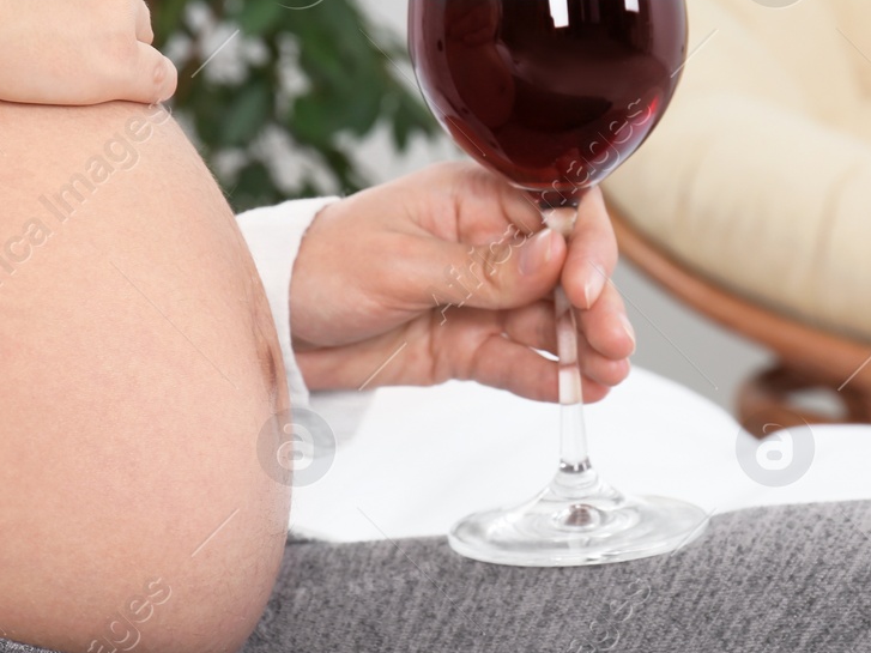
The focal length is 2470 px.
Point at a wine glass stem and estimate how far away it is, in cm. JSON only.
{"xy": [568, 375], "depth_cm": 70.9}
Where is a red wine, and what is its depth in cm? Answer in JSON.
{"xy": [546, 78], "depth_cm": 68.3}
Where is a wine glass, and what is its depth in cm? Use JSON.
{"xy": [549, 78], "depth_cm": 68.3}
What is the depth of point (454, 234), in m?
0.82
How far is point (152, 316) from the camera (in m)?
0.69
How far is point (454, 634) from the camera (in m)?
0.72
